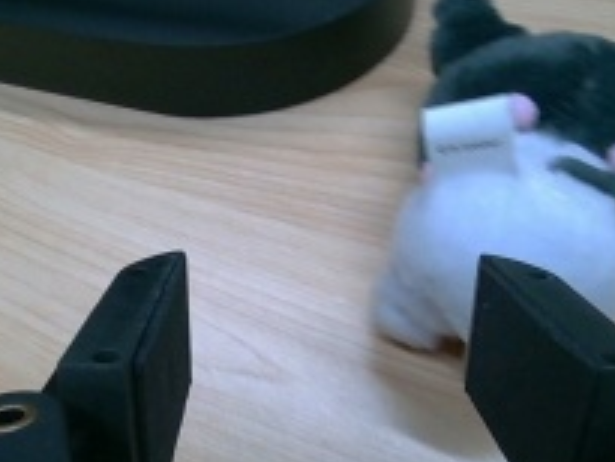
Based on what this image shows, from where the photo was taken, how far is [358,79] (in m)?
0.245

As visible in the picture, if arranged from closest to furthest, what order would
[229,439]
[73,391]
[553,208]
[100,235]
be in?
[73,391]
[553,208]
[229,439]
[100,235]

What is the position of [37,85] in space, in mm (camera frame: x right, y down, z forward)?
(-102, -55, 246)

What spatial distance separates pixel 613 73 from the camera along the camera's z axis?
16.0cm

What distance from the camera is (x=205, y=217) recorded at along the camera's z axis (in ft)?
0.667

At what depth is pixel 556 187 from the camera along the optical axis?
0.444ft

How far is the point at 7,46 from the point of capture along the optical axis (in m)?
0.236

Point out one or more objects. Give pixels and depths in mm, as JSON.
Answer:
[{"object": "plush toy", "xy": [544, 178], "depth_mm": 136}]

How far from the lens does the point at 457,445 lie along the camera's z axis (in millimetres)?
152

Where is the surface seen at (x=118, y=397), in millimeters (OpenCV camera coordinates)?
(-21, 18, 69)

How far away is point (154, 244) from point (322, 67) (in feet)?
0.282

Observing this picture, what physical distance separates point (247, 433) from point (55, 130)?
0.454ft

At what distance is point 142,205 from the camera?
0.208 meters

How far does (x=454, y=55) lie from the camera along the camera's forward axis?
20.2 centimetres

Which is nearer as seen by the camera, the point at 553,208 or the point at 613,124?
the point at 553,208

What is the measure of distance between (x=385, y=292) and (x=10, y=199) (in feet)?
0.424

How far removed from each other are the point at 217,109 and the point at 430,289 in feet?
0.395

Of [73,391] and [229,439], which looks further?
[229,439]
